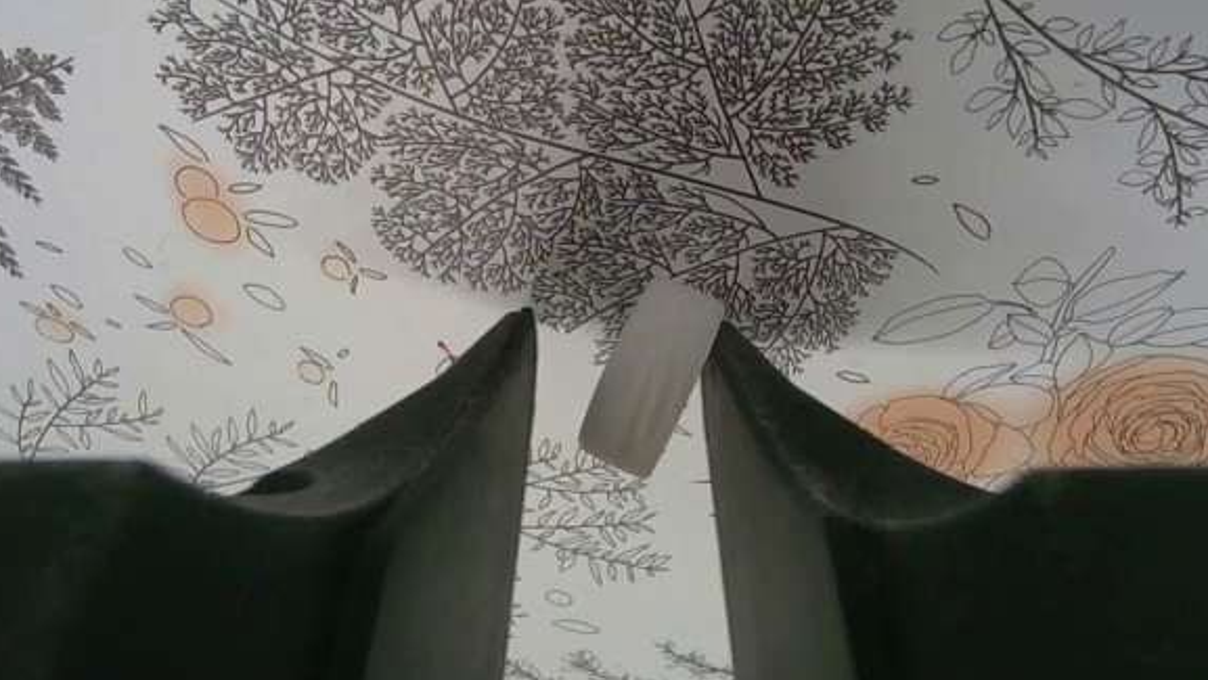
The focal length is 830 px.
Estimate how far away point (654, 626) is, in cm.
19.9
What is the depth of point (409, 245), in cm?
15.0
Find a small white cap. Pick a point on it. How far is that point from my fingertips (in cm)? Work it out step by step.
Where the fingertips would meet: pixel (616, 334), depth ≈ 14.9 cm
Small white cap: pixel (650, 375), depth ≈ 13.2 cm
Ahead = object depth - fingertip depth = 13.2 - 14.9 = -1.7 cm
Right of the fingertips ≈ 0.6 cm
Down from the fingertips ≈ 0.4 cm
Straight-line distance = √(ahead² + right² + down²) = √((-1.7)² + 0.6² + 0.4²) = 1.8 cm
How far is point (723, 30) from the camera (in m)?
0.124
